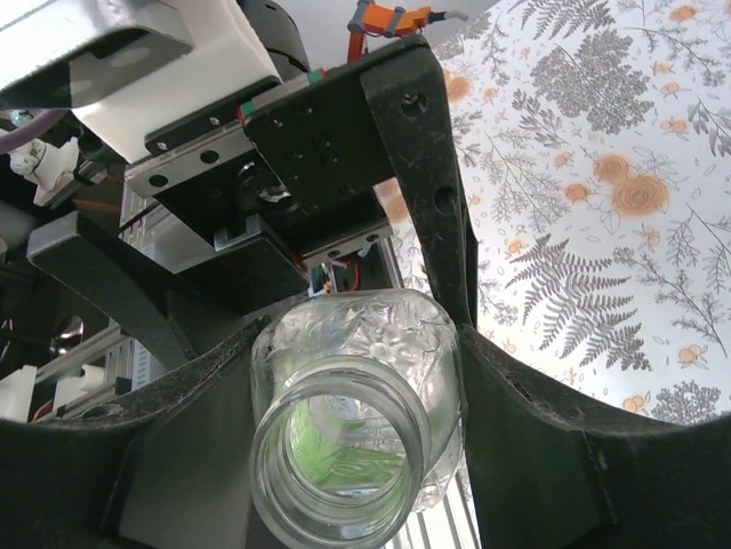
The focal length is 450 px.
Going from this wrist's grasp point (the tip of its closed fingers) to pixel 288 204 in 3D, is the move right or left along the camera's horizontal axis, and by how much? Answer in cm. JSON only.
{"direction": "left", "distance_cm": 3.0}

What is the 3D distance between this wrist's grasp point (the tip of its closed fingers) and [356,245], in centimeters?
6.8

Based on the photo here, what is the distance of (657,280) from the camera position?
38.9 cm

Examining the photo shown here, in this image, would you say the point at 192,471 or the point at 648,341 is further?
the point at 648,341

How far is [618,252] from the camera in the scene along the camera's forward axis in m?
0.415

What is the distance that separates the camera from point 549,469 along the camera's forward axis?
0.071 meters

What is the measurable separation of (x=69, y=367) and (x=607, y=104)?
96.6cm

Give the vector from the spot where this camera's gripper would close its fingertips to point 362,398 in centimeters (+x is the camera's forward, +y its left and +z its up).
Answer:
(-3.6, 0.0, -1.3)

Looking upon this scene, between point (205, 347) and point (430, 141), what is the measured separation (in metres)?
0.112

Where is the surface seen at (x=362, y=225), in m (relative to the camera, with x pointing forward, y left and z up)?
(0.204, 0.002, 0.021)

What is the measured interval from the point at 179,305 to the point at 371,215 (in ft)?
0.291

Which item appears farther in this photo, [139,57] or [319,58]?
[319,58]

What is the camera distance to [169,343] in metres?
0.164

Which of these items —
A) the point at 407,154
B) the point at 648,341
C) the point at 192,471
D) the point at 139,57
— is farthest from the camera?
the point at 648,341

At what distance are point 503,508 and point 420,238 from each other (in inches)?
3.31

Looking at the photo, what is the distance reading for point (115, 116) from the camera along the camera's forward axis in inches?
5.38

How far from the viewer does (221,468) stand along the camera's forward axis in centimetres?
9.6

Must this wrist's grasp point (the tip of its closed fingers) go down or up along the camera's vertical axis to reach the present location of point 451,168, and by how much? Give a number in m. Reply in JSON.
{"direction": "up", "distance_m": 0.051}

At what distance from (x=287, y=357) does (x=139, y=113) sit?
0.289 ft

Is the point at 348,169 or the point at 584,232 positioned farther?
the point at 584,232

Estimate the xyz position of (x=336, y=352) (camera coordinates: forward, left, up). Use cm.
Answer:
(12.4, 0.9, -2.2)

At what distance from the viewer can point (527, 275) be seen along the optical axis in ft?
1.490

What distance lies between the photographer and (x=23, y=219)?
232.6cm

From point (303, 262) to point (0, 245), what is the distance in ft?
9.646

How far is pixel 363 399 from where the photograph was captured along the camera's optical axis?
0.372 ft

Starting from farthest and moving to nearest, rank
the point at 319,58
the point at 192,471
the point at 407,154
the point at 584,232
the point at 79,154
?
the point at 79,154, the point at 319,58, the point at 584,232, the point at 407,154, the point at 192,471

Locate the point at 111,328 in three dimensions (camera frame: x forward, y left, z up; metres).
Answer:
(0.792, 0.455, -0.099)
